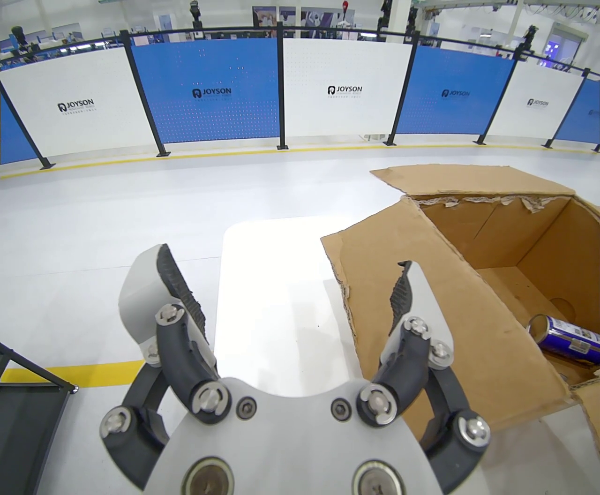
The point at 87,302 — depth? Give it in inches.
46.2

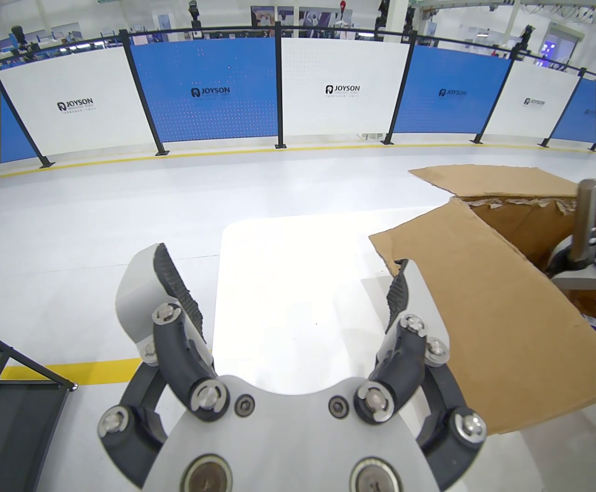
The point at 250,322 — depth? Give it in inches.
12.7

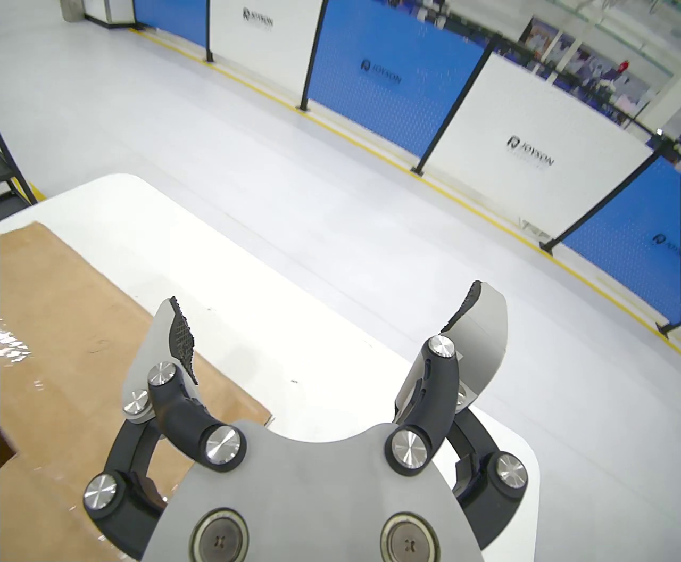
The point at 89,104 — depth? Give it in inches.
71.6

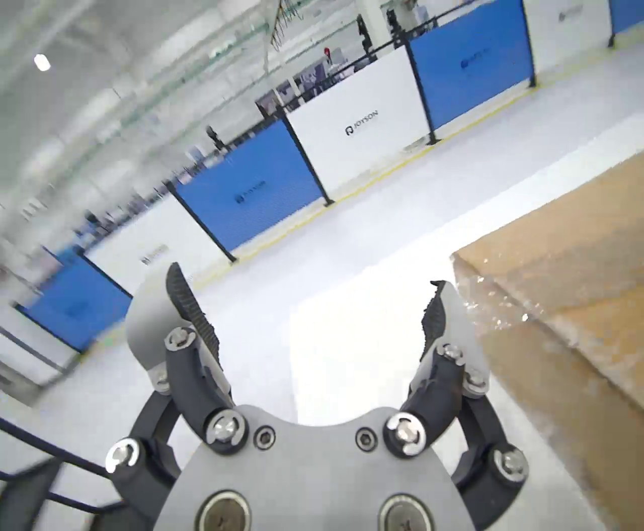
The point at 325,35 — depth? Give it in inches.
243.1

